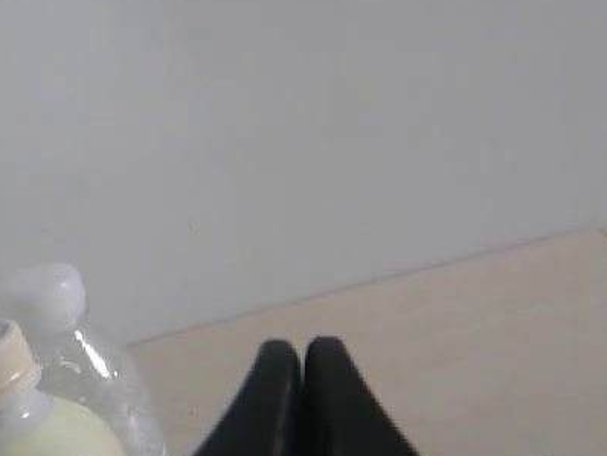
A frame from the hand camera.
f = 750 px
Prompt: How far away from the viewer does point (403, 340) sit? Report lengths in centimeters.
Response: 61.3 centimeters

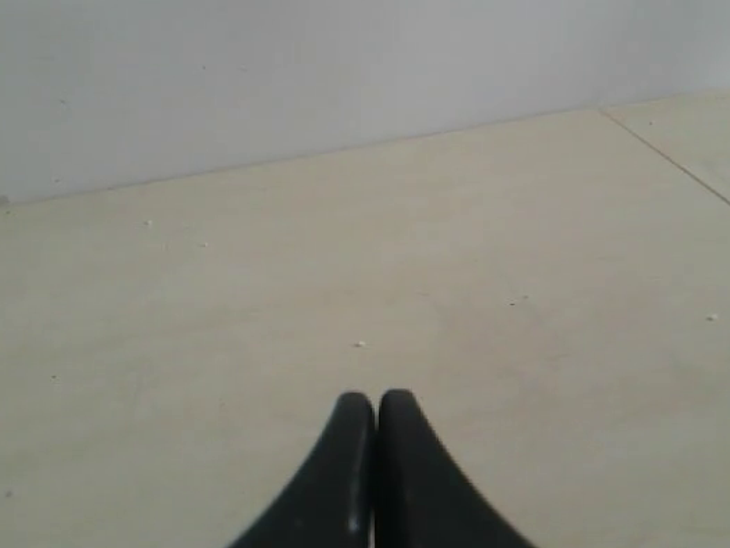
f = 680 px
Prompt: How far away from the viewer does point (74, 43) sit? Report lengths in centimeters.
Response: 58.3 centimeters

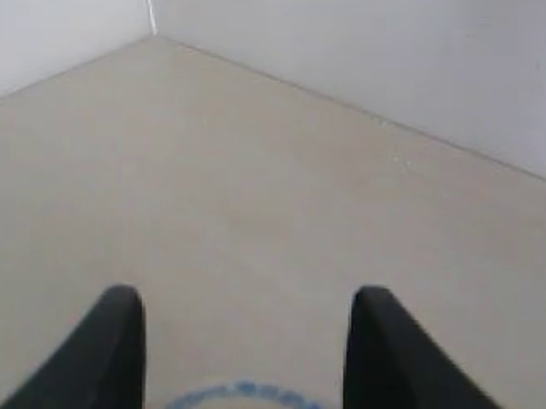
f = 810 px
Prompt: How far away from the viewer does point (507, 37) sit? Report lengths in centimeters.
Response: 61.8 centimeters

